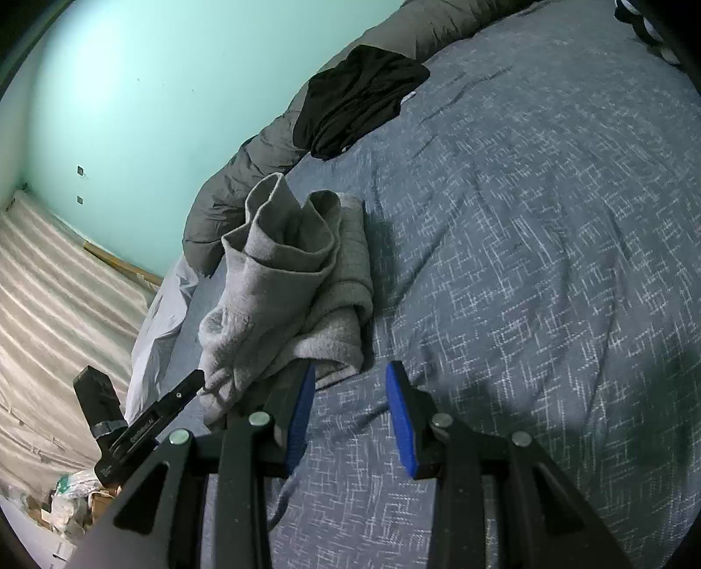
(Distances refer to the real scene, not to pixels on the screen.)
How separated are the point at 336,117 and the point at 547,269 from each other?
0.543 metres

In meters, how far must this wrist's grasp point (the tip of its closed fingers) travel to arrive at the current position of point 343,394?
0.089

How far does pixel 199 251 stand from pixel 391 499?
101.4cm

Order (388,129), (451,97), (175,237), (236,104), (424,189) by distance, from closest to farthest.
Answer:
(424,189)
(451,97)
(388,129)
(236,104)
(175,237)

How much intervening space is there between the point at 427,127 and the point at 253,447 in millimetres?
392

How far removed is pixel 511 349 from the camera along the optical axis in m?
0.129

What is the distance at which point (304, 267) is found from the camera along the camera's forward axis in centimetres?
18.9

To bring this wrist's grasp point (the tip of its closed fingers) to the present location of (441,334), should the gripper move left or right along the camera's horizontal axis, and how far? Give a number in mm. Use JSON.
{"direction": "right", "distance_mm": 56}

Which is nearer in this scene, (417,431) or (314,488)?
(417,431)

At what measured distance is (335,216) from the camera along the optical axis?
23.7 cm

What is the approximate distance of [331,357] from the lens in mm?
193

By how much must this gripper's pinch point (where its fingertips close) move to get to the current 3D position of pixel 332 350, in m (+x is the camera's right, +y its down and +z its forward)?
(-0.016, 0.000, 0.062)

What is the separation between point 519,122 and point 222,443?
1.047 ft

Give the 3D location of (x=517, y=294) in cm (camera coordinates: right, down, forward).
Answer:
(9.7, -0.3, 13.7)

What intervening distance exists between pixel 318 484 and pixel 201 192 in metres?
1.051

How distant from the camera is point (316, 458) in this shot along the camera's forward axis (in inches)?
7.88

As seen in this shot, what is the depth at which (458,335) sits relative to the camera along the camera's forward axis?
157 mm

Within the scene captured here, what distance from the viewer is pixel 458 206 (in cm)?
20.1

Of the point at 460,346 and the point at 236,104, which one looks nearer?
the point at 460,346

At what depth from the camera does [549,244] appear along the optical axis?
0.430 feet

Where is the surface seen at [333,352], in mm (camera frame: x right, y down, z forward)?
(-14, 38, 191)

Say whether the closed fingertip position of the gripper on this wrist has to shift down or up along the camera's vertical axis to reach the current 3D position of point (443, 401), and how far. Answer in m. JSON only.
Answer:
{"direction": "down", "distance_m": 0.025}

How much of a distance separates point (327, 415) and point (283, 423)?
0.471 feet

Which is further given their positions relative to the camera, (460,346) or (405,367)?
(405,367)

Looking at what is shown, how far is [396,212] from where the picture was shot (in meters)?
0.263

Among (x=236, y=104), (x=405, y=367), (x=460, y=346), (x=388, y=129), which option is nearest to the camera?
(x=460, y=346)

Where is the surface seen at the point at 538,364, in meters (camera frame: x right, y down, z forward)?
(0.097, 0.034, 0.113)
